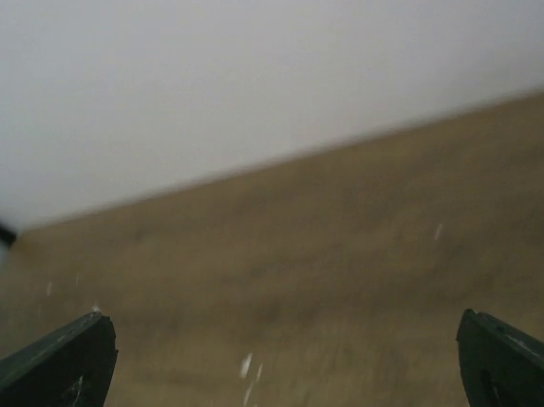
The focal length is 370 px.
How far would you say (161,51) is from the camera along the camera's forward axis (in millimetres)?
435

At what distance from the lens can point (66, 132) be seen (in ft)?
1.848

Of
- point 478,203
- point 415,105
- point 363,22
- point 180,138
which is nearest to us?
point 478,203

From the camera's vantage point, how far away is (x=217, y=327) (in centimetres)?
39.9

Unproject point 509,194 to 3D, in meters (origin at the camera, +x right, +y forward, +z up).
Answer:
(0.221, 0.337, 0.009)

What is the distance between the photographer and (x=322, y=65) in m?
0.424

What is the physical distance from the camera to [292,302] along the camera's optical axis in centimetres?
37.6

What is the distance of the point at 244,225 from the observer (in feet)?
1.569

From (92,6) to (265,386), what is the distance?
430 mm

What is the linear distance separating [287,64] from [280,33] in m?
0.037

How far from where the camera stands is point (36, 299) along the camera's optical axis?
0.595 metres

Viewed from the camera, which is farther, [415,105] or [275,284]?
[415,105]

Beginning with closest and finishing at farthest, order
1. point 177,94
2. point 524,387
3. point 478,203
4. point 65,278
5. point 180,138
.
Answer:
1. point 524,387
2. point 478,203
3. point 177,94
4. point 180,138
5. point 65,278

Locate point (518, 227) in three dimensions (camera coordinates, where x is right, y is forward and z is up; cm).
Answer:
(21.5, 31.5, -2.1)

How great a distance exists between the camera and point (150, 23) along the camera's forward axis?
409 mm

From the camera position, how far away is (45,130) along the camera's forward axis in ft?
1.856

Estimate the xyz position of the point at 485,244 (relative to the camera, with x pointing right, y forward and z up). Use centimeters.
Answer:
(18.8, 32.0, -3.6)

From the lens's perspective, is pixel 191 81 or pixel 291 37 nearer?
pixel 291 37

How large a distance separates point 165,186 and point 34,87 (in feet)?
0.747

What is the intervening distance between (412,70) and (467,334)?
0.389 meters

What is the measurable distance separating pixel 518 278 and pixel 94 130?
0.557m

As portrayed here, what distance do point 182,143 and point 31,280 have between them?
367 mm

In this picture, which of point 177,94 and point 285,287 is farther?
point 177,94
